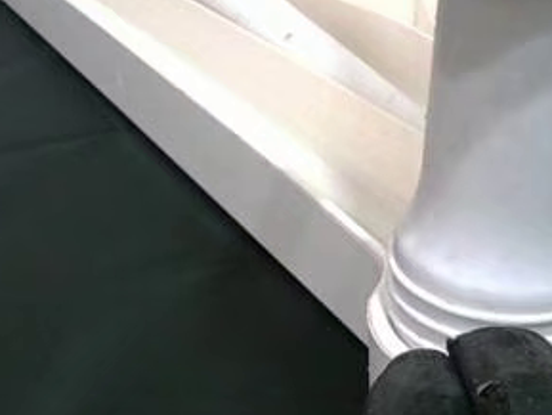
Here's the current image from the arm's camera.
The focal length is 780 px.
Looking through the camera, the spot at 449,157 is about 5.7 in away.
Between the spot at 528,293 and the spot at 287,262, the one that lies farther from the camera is the spot at 287,262.
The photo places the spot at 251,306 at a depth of 8.8 in.
